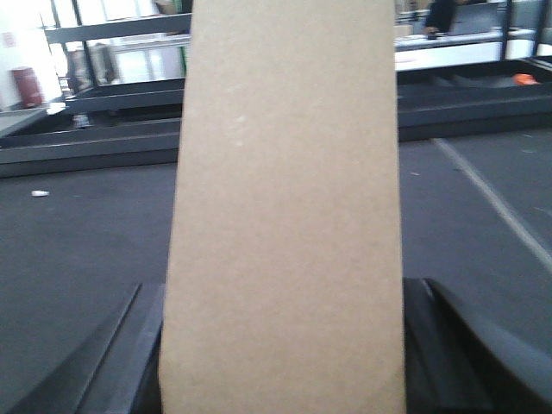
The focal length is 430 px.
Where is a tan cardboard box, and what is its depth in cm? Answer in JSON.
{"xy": [285, 172], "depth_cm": 9.1}
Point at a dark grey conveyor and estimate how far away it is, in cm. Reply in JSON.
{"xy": [86, 233], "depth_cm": 82.9}
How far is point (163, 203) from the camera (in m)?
0.907
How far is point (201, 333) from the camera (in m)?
0.087
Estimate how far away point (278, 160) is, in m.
0.091
